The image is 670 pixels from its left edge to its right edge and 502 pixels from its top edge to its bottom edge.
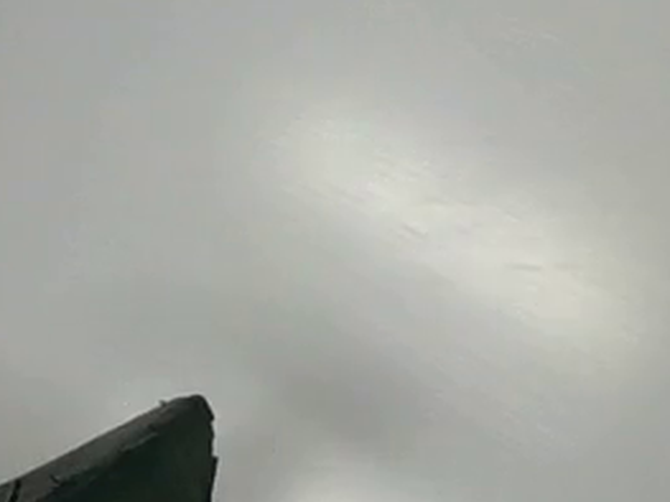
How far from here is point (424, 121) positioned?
485 mm

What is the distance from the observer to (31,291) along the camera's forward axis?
574 mm

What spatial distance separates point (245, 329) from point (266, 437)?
54 millimetres

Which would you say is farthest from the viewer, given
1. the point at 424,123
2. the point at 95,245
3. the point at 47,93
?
the point at 47,93

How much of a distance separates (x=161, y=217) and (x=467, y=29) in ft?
0.612

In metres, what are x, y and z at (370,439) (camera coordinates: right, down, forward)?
(0.017, 0.087, 0.460)

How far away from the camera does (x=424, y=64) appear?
49.3 centimetres

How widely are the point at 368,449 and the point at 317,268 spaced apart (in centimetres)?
9.2

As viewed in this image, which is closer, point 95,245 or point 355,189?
point 355,189

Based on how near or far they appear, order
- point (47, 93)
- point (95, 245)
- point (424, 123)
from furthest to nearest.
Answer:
1. point (47, 93)
2. point (95, 245)
3. point (424, 123)

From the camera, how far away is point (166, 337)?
526 mm

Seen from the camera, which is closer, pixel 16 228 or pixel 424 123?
pixel 424 123

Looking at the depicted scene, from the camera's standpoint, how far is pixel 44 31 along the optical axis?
614 mm

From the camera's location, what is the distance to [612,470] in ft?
1.328

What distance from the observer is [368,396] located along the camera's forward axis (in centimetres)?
46.6

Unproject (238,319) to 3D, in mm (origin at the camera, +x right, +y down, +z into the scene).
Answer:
(-46, 34, 508)

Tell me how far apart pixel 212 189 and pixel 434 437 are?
0.179 meters

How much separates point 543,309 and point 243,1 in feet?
0.790

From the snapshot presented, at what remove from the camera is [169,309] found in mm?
529

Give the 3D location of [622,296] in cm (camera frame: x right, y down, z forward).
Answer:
(12.4, 2.0, 42.0)

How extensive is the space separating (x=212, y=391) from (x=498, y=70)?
0.684 feet

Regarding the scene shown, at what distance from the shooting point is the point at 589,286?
0.427 meters
